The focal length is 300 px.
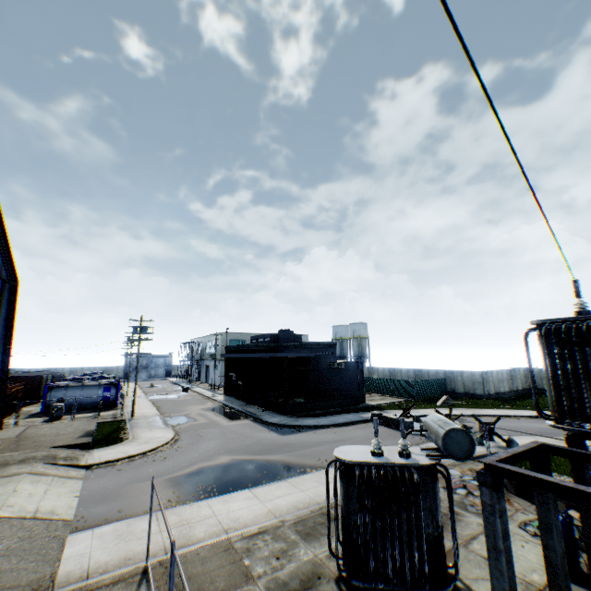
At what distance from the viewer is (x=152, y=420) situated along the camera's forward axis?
27016 mm

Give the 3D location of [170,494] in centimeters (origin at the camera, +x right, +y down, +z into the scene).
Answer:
(-549, 874, 1298)

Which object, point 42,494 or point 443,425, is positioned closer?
point 443,425

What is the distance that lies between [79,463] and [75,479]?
2.07 m

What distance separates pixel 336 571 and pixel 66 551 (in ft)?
26.5

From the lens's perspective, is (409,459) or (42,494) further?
(42,494)

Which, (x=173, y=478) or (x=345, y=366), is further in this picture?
(x=345, y=366)

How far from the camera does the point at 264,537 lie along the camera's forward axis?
9492 mm

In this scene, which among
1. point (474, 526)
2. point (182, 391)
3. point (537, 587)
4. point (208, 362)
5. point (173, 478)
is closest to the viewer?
point (537, 587)

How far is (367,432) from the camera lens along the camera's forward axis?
22.7 m

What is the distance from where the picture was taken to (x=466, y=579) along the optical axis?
7648 mm

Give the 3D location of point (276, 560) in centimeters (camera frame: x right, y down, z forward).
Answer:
(-54, 758, 846)

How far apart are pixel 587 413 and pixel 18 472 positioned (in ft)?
71.4

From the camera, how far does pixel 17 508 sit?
10.8 meters

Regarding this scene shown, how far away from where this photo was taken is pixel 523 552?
8633 mm

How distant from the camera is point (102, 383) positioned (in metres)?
34.4

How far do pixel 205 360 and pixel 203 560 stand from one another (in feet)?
190

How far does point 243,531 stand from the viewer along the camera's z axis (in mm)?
9844

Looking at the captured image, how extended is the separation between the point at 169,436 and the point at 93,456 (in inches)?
199

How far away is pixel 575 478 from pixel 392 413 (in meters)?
22.3

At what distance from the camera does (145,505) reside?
39.5 feet

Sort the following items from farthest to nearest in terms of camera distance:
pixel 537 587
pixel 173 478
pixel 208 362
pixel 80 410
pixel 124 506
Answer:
pixel 208 362
pixel 80 410
pixel 173 478
pixel 124 506
pixel 537 587

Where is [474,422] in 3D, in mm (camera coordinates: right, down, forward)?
(15467, 10991, 25578)
